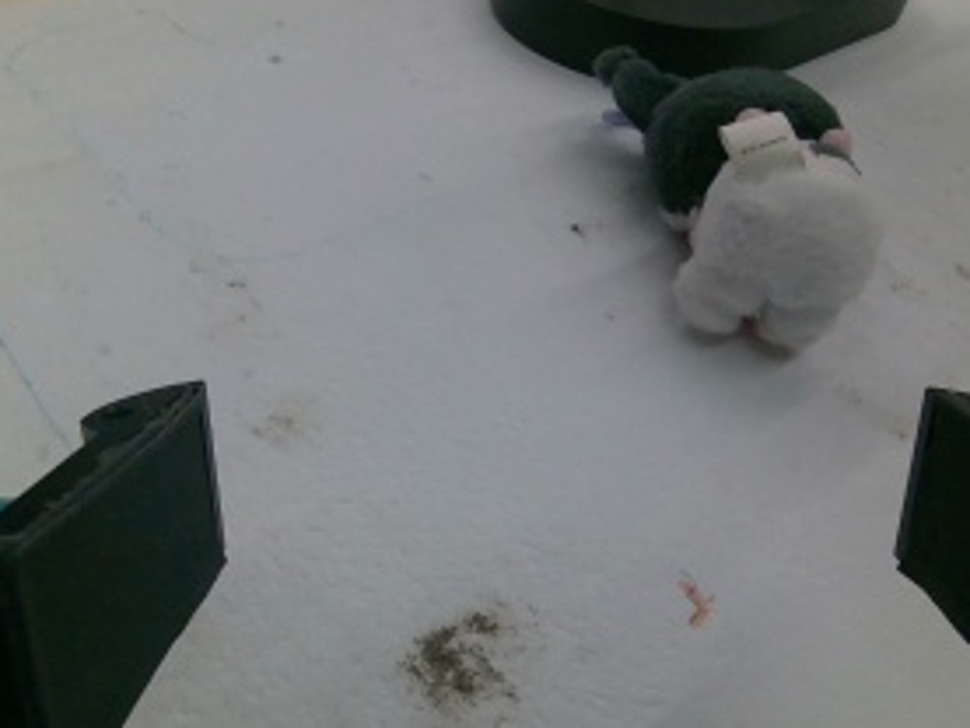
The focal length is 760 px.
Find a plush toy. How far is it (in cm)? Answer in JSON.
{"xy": [747, 141], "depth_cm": 20.1}
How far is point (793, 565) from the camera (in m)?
0.180
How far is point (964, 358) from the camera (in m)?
0.242
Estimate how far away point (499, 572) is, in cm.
16.8
